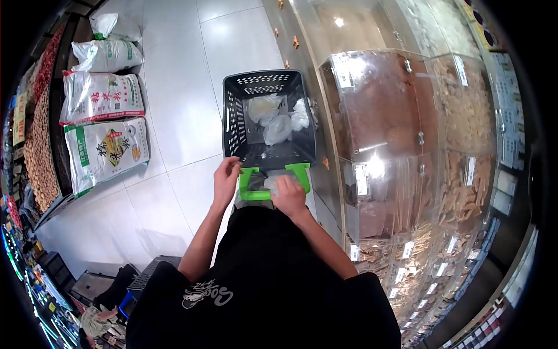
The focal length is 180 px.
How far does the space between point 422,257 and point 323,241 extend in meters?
0.644

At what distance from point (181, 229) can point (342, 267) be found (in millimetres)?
1535

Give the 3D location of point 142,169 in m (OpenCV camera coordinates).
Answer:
(-1.144, -0.129, 1.309)

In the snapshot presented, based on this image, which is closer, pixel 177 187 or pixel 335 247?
pixel 335 247

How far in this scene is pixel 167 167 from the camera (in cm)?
134.2

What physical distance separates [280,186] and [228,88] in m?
0.609

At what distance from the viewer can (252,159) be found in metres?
0.824

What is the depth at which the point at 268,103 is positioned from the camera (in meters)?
1.033

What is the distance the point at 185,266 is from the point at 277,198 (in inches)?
11.86

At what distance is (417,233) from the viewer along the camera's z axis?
1.926 feet

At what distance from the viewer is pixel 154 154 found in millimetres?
1297

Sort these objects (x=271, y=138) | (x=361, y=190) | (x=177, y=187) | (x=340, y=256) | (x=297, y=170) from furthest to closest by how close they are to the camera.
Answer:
1. (x=177, y=187)
2. (x=271, y=138)
3. (x=297, y=170)
4. (x=361, y=190)
5. (x=340, y=256)

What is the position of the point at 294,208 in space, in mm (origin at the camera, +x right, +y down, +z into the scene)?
(66, 67, 480)

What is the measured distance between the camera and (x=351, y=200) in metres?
0.621

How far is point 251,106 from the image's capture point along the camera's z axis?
106.2cm

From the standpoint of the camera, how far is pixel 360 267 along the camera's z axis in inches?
29.61

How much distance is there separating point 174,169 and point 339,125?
4.251 feet

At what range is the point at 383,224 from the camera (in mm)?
573

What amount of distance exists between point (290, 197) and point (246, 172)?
24.7 cm

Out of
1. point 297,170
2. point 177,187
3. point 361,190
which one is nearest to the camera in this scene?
point 361,190

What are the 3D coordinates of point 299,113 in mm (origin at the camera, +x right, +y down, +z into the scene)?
(131, -314, 742)

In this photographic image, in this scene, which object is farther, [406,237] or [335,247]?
[406,237]

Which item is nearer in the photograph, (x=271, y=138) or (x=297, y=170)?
(x=297, y=170)
